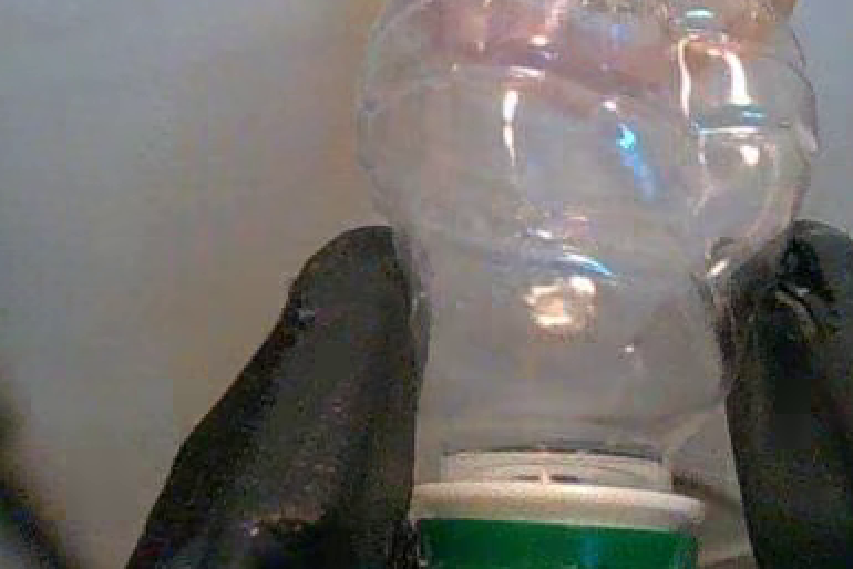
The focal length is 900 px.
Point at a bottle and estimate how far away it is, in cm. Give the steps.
Position in the image: (588, 122)
Edges: (375, 201), (798, 201)
Apparent size = 798 - 375 = 423 px
True size: about 4.3 cm
Depth = focal length * true size / apparent size = 900 * 4.3 / 423 = 9.1 cm
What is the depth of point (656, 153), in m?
0.09
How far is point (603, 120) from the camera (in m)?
0.09
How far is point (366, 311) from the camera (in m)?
0.08
